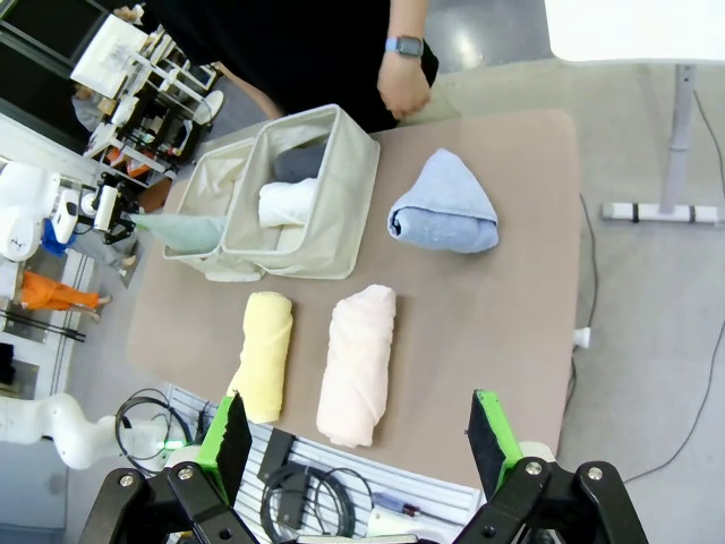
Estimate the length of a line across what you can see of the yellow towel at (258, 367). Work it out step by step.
Physical size ≈ 23.0 cm
Edge pixels: (252, 420), (268, 292)
Size in the image = sqrt((268 - 252)^2 + (420 - 292)^2) = 129 px
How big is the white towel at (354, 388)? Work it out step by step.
Physical size ≈ 23.6 cm
Edge pixels: (346, 446), (369, 287)
Size in the image = sqrt((369 - 346)^2 + (446 - 287)^2) = 161 px
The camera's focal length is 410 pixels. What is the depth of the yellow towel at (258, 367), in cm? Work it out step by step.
Depth = focal length * physical size / size in the image = 410 * 23.0 / 129 = 73.1 cm
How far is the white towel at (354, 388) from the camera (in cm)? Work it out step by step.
Depth = focal length * physical size / size in the image = 410 * 23.6 / 161 = 60.1 cm
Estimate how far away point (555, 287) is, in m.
0.53
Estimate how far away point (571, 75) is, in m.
1.56
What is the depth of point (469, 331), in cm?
57.6
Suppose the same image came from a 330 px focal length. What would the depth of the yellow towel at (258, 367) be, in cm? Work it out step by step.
Depth = focal length * physical size / size in the image = 330 * 23.0 / 129 = 58.8 cm
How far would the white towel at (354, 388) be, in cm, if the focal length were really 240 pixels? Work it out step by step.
Depth = focal length * physical size / size in the image = 240 * 23.6 / 161 = 35.2 cm
